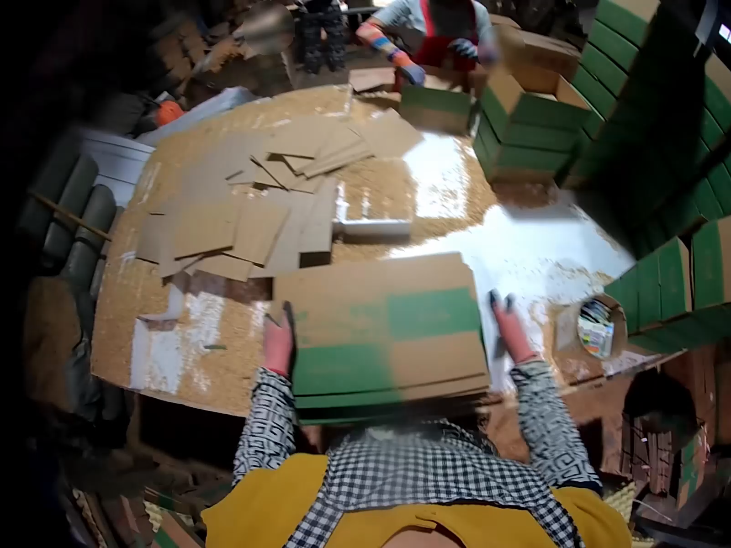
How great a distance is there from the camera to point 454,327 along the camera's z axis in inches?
21.33

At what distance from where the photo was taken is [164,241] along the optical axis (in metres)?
0.740

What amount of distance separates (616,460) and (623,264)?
1.227 metres

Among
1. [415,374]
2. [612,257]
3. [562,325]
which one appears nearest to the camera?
[415,374]

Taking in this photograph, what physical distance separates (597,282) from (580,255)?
10.5cm

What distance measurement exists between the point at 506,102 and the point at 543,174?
0.401 metres

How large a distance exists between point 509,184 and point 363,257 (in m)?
0.536

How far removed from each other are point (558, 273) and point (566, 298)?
7.8cm

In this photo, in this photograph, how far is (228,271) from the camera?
0.683 m

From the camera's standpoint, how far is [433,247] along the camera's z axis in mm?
744

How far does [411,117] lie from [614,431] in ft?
6.306

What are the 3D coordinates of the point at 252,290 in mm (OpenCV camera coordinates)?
(-321, 45, 745)

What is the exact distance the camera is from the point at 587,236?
71.3 cm

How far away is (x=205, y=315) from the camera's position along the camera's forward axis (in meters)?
0.747

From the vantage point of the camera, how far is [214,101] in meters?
1.671

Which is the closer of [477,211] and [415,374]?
[415,374]

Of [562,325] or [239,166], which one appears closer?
[562,325]

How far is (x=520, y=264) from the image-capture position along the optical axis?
0.700 metres

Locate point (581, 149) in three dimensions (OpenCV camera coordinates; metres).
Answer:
(0.653, -0.400, 0.609)

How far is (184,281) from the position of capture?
0.778 meters

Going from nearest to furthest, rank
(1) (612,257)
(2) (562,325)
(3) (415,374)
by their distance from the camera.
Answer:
(3) (415,374) < (2) (562,325) < (1) (612,257)

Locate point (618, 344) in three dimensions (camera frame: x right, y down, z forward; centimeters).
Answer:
(63.8, 18.0, 47.9)
